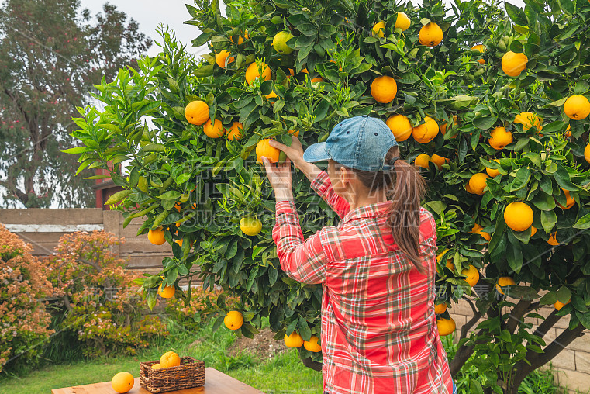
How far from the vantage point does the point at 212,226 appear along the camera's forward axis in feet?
6.31

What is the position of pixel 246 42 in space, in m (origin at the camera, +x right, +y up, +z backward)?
(-0.19, 0.60, -1.86)

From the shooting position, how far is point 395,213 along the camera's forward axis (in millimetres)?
1404

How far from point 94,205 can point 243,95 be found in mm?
14196

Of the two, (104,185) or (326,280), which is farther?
(104,185)

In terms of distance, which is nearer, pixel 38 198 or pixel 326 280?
pixel 326 280

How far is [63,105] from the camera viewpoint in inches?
500

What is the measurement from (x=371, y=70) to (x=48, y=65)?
13354mm

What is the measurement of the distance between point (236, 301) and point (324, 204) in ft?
2.41

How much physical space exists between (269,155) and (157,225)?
1.82 feet

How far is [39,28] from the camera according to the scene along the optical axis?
12.9 m

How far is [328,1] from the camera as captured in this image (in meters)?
1.72

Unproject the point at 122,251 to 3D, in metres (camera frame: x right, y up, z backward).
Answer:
(-2.42, -0.77, -6.75)

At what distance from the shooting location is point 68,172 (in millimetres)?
13746

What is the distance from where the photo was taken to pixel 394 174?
1515 millimetres

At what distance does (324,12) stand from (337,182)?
0.66 meters

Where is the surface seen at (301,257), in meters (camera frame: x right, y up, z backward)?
(0.02, -0.19, -1.47)

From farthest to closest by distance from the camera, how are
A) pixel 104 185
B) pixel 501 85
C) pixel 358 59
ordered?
pixel 104 185 → pixel 501 85 → pixel 358 59

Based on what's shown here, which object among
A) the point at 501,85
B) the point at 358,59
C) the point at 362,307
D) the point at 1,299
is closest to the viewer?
the point at 362,307

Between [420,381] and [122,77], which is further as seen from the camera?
[122,77]

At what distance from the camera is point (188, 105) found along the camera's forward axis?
1.85 metres

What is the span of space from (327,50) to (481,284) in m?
1.29

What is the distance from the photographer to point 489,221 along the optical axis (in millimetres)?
1983
